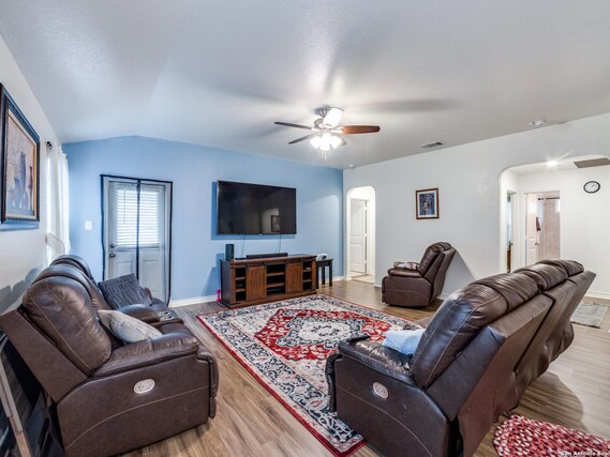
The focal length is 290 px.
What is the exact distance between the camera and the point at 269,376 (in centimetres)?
246

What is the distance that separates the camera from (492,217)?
440cm

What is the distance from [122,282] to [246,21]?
2707 mm

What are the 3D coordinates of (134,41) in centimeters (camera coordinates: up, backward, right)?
(117, -184, -106)

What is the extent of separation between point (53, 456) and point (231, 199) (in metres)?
3.79

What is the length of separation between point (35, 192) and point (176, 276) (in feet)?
8.12

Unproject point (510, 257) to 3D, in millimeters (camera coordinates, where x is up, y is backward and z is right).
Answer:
(-623, -6240, 4435)

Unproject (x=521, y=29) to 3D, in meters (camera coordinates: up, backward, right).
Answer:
(1.31, -1.91, 1.43)

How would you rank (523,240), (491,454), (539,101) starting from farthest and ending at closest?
(523,240) → (539,101) → (491,454)

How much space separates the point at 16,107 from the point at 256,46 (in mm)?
1566

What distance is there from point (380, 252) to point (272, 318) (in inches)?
117

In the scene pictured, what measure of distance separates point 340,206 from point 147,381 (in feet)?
18.4

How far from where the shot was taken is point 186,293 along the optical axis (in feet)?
15.4

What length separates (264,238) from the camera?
551 cm

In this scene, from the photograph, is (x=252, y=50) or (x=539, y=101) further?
(x=539, y=101)

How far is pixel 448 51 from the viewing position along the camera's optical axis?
2.16m

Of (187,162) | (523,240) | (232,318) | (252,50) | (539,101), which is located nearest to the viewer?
(252,50)

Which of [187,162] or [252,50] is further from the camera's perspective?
[187,162]

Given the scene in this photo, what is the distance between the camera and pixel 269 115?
340cm

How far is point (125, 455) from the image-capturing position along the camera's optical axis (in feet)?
5.41

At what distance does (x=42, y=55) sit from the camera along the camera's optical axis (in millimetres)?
1870

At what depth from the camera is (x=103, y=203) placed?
159 inches

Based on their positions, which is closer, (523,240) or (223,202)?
(223,202)
